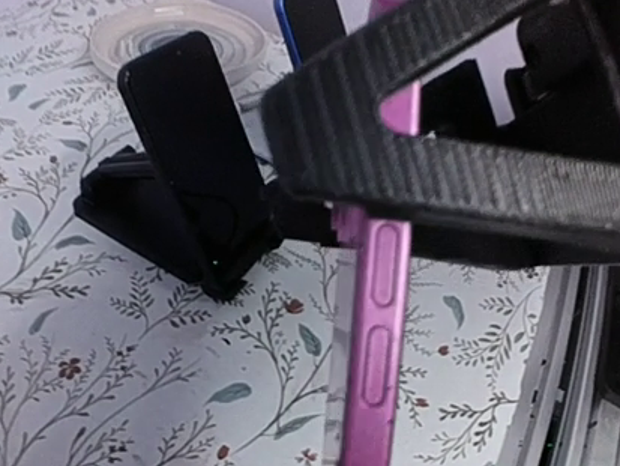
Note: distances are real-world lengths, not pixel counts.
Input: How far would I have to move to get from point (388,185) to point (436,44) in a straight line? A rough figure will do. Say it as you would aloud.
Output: two centimetres
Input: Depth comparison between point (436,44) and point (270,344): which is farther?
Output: point (270,344)
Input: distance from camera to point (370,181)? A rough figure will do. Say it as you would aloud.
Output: six centimetres
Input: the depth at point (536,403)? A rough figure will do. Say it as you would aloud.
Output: thirty-one centimetres
